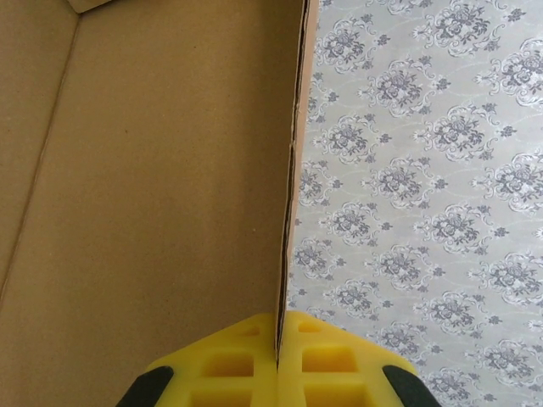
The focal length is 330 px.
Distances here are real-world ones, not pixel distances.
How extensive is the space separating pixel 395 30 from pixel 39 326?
1.413 ft

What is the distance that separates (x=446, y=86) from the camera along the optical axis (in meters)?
0.376

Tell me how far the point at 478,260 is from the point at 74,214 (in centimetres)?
43.2

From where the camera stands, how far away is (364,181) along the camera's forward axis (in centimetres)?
44.2

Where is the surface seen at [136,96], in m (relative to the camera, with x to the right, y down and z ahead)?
(-0.068, -0.054, 0.164)

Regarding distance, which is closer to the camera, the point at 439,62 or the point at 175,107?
the point at 175,107

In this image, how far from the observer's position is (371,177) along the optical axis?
437mm

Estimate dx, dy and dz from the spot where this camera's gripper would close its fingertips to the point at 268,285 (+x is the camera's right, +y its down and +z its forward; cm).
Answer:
(-0.3, -0.5, 3.0)

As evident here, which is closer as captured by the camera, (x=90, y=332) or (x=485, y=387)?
(x=90, y=332)

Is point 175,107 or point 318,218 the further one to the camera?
point 318,218

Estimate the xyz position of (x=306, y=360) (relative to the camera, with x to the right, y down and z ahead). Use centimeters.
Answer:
(0.7, 3.4, 7.1)

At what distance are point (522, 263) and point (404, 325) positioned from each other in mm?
169

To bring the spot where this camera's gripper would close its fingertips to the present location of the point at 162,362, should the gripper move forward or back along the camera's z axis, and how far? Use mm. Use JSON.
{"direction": "back", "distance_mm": 27}

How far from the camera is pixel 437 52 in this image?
0.371 meters

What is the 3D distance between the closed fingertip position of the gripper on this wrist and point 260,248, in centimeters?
4.0

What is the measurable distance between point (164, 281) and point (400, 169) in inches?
14.02

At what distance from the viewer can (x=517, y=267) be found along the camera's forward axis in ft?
1.271

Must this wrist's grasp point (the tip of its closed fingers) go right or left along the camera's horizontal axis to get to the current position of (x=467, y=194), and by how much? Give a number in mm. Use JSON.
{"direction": "right", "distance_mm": 232}

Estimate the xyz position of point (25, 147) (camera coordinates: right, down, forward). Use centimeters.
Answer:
(-13.0, -3.0, 17.2)

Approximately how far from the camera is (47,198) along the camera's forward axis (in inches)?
6.80

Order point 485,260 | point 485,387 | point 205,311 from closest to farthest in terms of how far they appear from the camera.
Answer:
point 205,311 < point 485,260 < point 485,387

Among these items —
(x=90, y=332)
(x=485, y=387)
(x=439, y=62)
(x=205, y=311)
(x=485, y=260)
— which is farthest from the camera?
(x=485, y=387)

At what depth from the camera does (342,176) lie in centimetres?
45.4

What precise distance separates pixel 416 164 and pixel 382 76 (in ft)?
0.380

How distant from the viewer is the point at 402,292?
0.456 meters

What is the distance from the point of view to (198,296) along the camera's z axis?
133 mm

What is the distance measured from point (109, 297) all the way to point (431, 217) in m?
0.383
